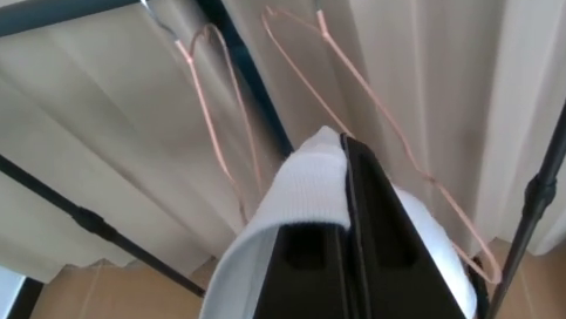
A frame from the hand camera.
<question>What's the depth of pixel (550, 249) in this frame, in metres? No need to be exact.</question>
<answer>1.11 metres or so.</answer>
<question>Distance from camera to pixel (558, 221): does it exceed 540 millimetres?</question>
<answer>yes</answer>
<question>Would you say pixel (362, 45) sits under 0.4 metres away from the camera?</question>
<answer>no</answer>
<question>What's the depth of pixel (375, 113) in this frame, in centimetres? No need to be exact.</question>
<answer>It's roughly 68 centimetres from the lens.</answer>
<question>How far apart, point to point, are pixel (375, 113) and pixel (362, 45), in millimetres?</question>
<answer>I get 167 millimetres.</answer>
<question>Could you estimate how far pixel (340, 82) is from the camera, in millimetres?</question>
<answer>I'd estimate 674 millimetres.</answer>
